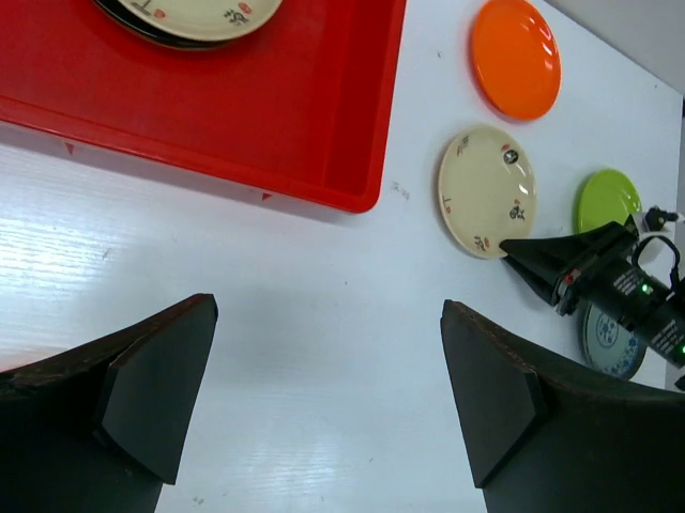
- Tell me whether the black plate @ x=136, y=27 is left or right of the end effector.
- left
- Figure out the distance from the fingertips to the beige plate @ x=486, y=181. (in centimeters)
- 40.0 cm
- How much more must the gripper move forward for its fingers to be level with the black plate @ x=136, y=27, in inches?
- 9.7 in
